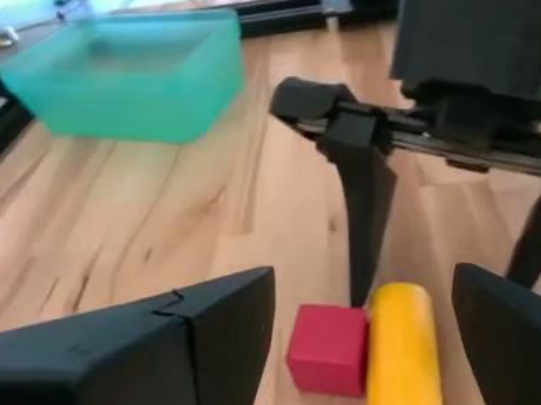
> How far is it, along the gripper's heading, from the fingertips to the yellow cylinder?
Roughly 3.9 centimeters.
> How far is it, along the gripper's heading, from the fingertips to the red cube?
Still 6.3 centimeters.
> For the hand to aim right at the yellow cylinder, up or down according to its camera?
Nudge it down.
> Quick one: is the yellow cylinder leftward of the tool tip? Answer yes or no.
no
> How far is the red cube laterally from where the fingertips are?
Best guess: 0.8 centimeters left.
